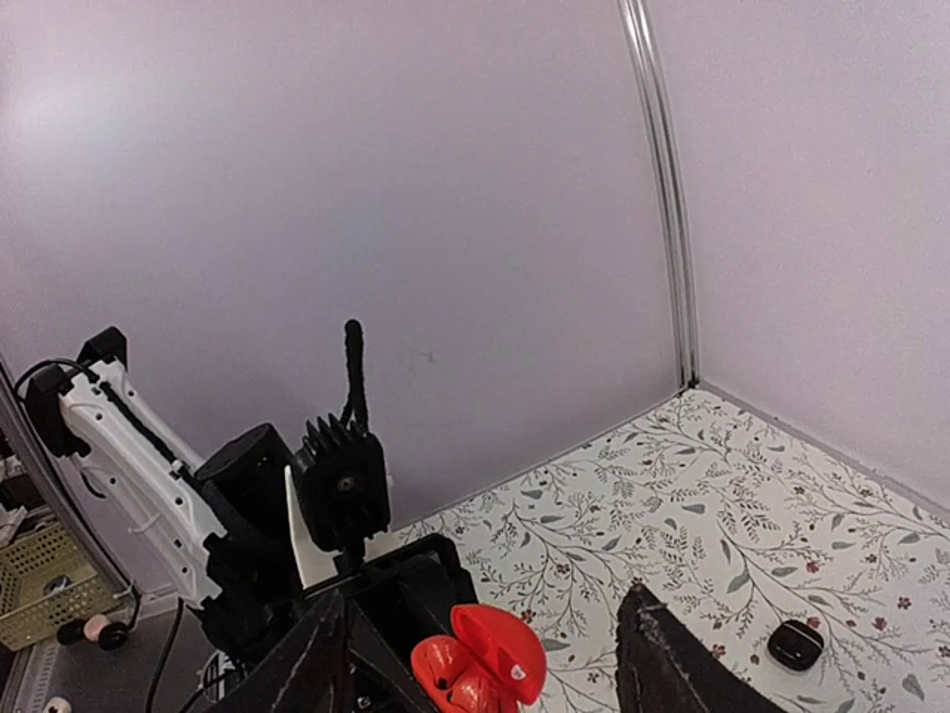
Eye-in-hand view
[request] Looking down the gripper's axis, how far ahead of the tips is the red charging case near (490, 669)? Don't use digits.
[reply] Three centimetres.
[request] Is moving up or moving down in the wrist cam view what aims the gripper at the red charging case?
[reply] Down.
